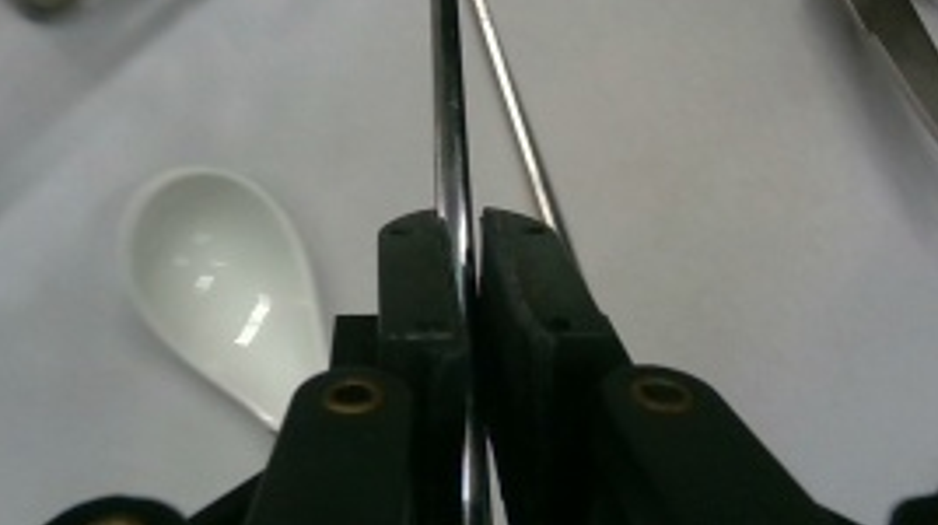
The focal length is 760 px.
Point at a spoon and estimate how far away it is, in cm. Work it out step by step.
Pixel: (222, 281)
Opposite edges: (172, 345), (293, 224)
Apparent span = √((293 - 172)² + (345 - 224)²) = 171 px
True span ≈ 4.4 cm
Distance from the camera = focal length × true span / apparent span = 760 × 4.4 / 171 = 19.6 cm
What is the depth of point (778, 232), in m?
0.227
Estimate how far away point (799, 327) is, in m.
0.220
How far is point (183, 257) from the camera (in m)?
0.201
